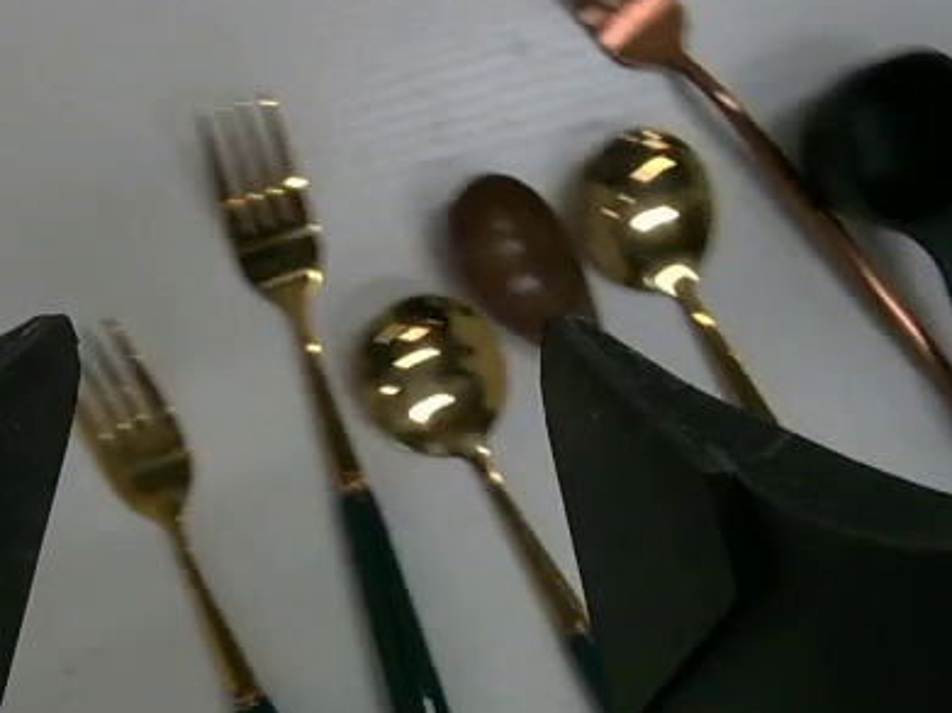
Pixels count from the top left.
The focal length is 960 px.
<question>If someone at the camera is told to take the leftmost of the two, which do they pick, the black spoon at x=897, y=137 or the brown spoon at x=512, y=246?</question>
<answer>The brown spoon</answer>
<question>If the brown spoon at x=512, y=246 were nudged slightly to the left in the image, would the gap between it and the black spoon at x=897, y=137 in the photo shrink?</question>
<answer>No</answer>
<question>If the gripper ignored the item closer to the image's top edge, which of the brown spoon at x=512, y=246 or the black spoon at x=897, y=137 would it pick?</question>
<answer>The brown spoon</answer>
